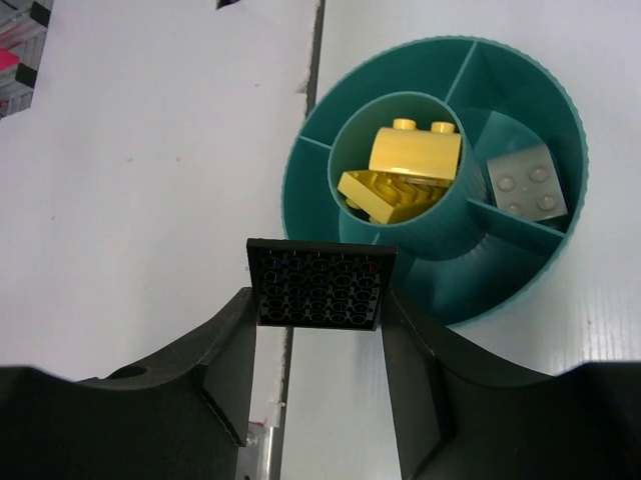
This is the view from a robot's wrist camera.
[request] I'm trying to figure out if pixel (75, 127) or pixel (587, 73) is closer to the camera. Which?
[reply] pixel (587, 73)
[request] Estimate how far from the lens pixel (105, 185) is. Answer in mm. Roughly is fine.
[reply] 466 millimeters
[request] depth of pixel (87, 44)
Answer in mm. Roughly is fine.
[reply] 557 millimeters
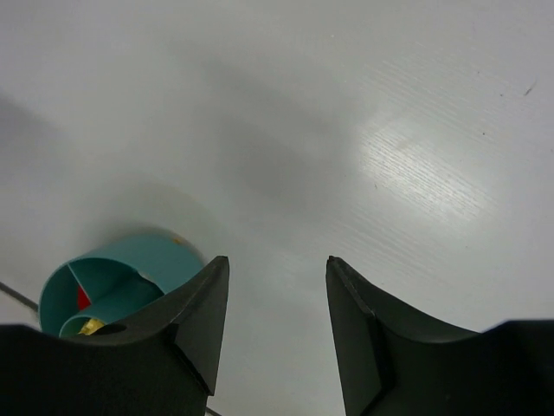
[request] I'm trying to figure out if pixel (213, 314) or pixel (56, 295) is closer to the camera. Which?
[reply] pixel (213, 314)
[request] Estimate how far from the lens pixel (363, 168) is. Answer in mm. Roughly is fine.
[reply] 331 millimeters
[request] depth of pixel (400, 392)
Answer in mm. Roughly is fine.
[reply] 62 millimeters
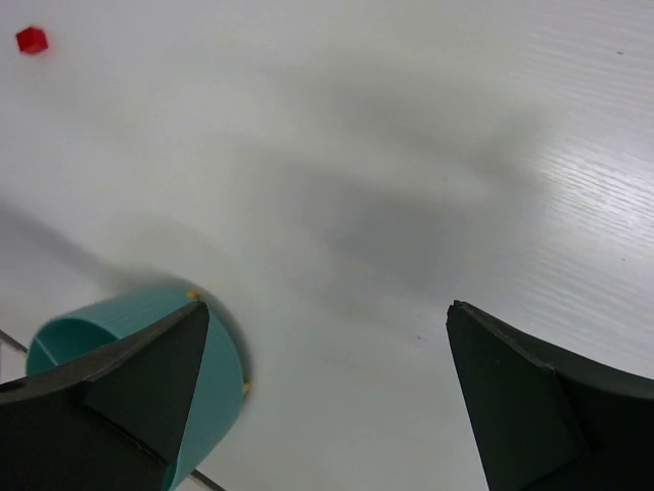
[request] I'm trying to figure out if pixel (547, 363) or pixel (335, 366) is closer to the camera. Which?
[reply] pixel (547, 363)
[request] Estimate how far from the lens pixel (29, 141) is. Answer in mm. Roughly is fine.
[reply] 386 millimeters
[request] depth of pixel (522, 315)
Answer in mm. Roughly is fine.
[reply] 247 millimeters
